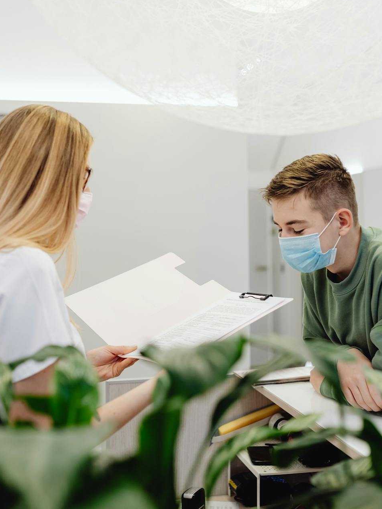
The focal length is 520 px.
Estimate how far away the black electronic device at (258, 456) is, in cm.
142.5
